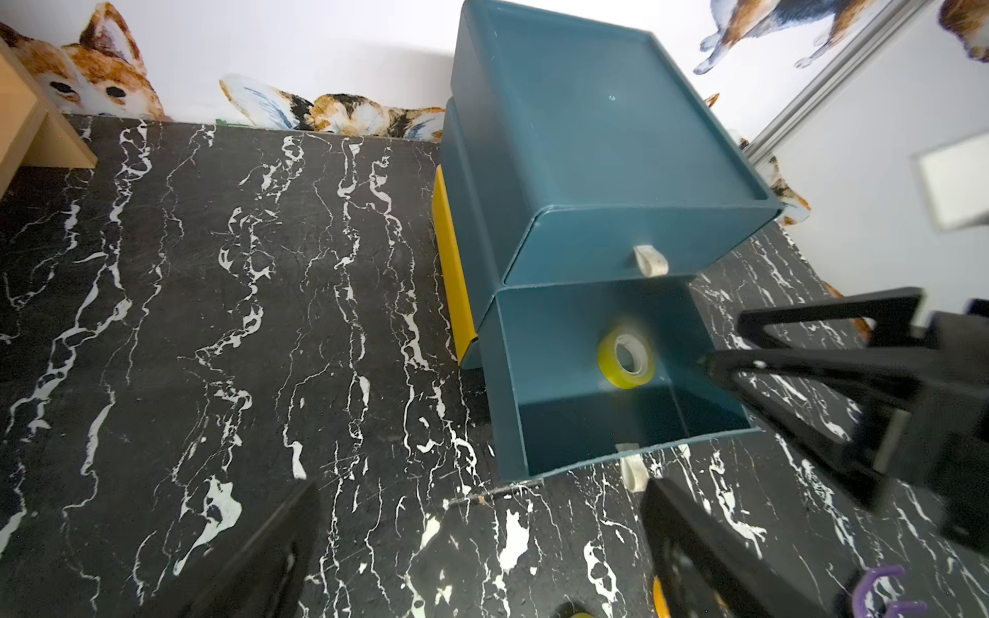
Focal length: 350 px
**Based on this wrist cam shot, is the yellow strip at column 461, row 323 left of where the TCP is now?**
Yep

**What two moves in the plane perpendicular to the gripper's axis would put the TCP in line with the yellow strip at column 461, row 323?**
Left: 0.022 m / down: 0.082 m

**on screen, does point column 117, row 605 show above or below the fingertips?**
Below

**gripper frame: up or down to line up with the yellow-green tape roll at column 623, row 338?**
Down

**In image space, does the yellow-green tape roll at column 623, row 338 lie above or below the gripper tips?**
Above

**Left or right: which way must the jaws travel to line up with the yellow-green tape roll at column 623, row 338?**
Right

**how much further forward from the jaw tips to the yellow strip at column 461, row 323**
0.231 m

